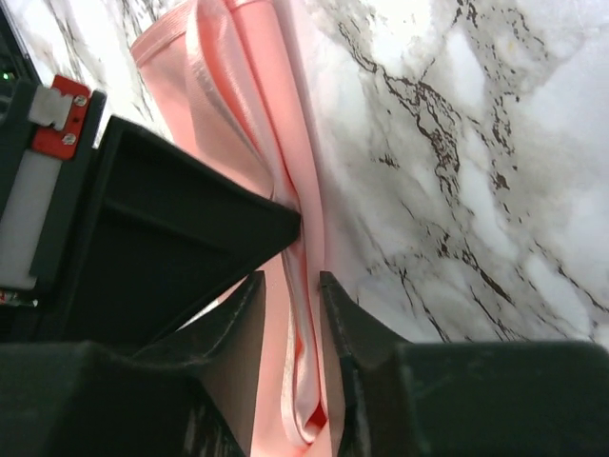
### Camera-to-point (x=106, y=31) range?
around 0.231 m

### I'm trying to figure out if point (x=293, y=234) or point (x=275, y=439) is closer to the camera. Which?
point (x=293, y=234)

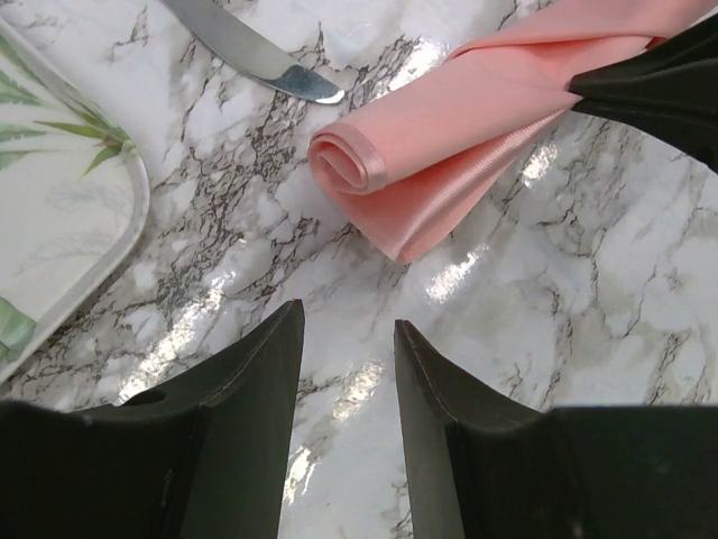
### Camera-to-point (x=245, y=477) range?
around 0.084 m

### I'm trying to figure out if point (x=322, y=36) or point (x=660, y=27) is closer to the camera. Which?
point (x=660, y=27)

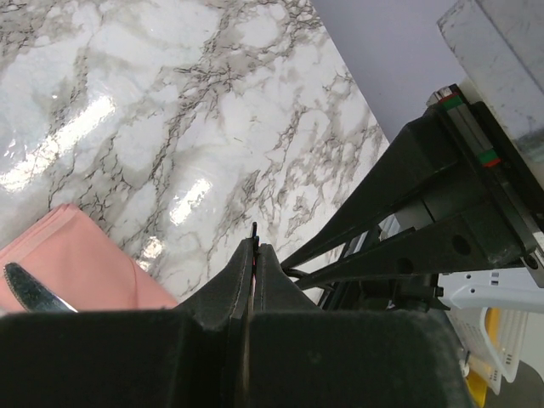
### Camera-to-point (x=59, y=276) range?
around 0.268 m

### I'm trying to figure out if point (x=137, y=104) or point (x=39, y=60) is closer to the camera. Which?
point (x=39, y=60)

